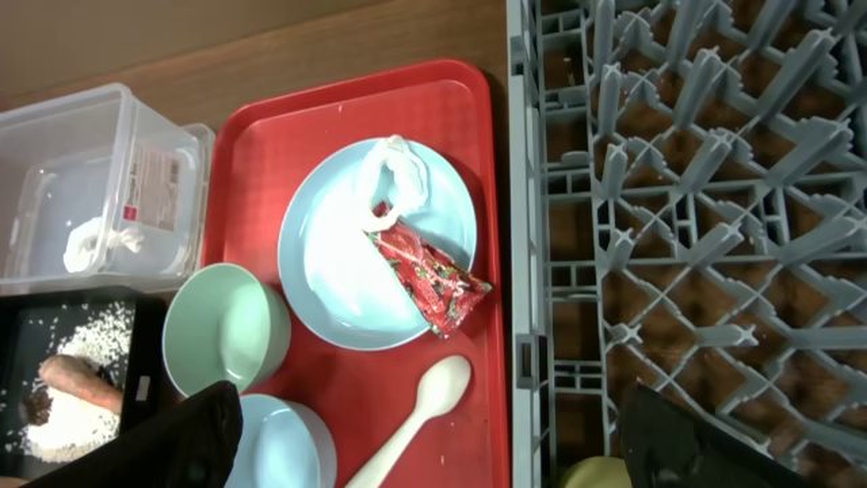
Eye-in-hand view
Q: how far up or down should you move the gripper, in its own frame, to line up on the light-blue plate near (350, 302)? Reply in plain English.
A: In the gripper's frame, the vertical correction needed to align with the light-blue plate near (350, 302) is 13.8 cm down.
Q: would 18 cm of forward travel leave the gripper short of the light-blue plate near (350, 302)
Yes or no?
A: yes
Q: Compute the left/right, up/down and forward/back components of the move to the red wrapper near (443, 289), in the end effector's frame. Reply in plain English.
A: Measured from the fingertips in the end effector's frame, the red wrapper near (443, 289) lies 1.0 cm right, 10.0 cm down and 21.9 cm forward.
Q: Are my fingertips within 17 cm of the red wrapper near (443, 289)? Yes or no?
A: no
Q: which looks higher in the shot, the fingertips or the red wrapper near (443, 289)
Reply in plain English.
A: The red wrapper near (443, 289) is higher in the shot.
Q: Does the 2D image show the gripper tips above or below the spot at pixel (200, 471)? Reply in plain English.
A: In the 2D image, the gripper tips are above the spot at pixel (200, 471).
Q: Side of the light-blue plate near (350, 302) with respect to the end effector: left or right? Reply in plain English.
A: The light-blue plate near (350, 302) is positioned to the gripper's left.
